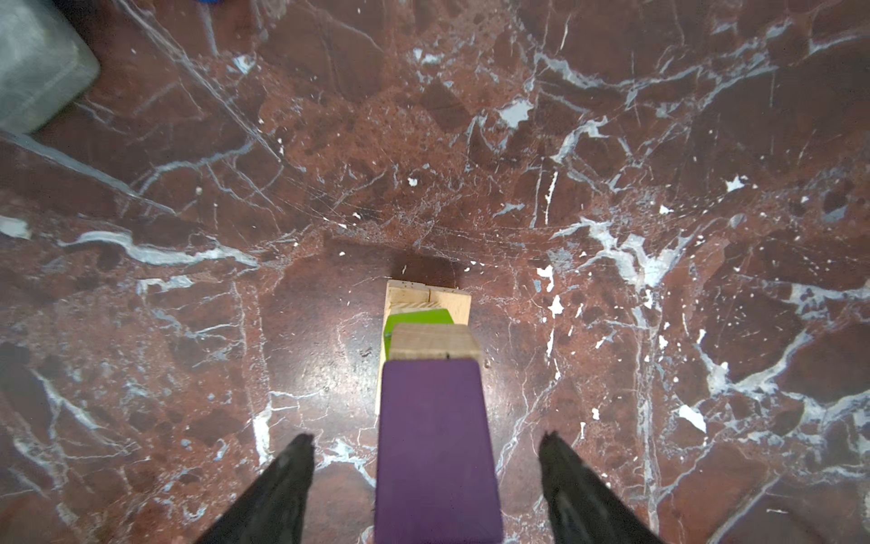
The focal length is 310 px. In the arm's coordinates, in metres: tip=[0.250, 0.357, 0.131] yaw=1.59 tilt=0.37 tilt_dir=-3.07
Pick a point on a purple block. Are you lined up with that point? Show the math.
Purple block: pixel (436, 493)
Where the gripper would land: (419, 449)
Gap right in the picture ≈ 0.004 m
Gap up in the picture ≈ 0.002 m
Picture right, in the arm's axes = (cos(yaw), sin(yaw)) = (cos(1.59), sin(1.59)) = (-0.019, 1.000)
Picture up, in the arm's axes = (-sin(yaw), cos(yaw)) = (-1.000, -0.019)
Move = gap right * picture right + gap up * picture up = 0.004 * (-0.019, 1.000) + 0.002 * (-1.000, -0.019) = (-0.002, 0.004) m
Target = tip + move = (0.250, 0.357) + (-0.002, 0.004) = (0.248, 0.361) m
Length of the move = sqrt((-0.002)^2 + 0.004^2) = 0.004 m
Lined up (within 0.02 m)? 0.004 < 0.02, so yes
